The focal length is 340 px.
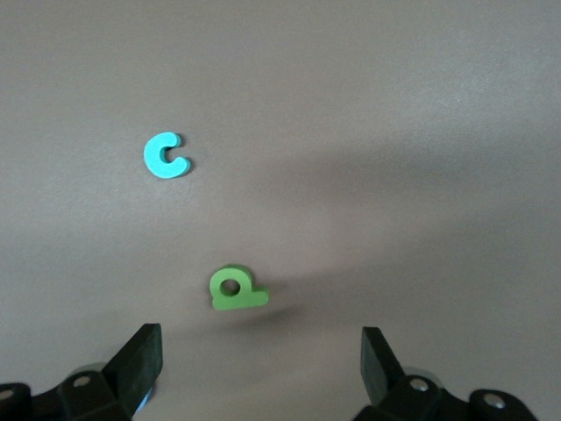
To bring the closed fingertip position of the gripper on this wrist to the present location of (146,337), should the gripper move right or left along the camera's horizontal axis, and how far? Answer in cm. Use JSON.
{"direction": "left", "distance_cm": 4.4}

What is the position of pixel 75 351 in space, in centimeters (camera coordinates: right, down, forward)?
(-12.8, 8.4, 20.8)

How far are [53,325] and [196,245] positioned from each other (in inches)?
4.04

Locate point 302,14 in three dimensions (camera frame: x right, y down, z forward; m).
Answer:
(0.011, -0.111, 0.187)

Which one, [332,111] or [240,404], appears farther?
[240,404]

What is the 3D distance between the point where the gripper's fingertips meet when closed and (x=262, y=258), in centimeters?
5.2

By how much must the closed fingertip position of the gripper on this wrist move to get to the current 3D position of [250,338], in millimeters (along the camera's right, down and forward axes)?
(-10, 14, 44)

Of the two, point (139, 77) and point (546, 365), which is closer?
point (139, 77)

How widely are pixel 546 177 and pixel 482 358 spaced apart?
0.382ft

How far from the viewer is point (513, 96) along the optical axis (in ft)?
0.63

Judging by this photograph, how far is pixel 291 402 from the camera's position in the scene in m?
0.21

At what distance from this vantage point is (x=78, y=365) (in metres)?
0.21

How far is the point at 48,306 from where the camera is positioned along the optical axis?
0.670 feet

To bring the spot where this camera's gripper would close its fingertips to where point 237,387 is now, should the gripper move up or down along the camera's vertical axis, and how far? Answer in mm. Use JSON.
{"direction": "down", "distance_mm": 46}

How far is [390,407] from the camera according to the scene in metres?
0.09

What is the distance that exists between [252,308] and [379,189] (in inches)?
4.10

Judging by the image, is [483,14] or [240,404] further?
[240,404]

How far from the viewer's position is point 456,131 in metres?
0.20

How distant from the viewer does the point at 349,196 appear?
0.20m

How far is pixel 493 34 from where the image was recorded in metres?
0.19

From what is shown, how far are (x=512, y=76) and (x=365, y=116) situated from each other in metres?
0.09

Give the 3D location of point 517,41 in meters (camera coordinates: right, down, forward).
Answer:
(0.132, -0.097, 0.190)

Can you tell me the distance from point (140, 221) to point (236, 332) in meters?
0.09

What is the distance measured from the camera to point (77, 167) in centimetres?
19.5

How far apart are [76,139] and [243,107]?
9.7 cm
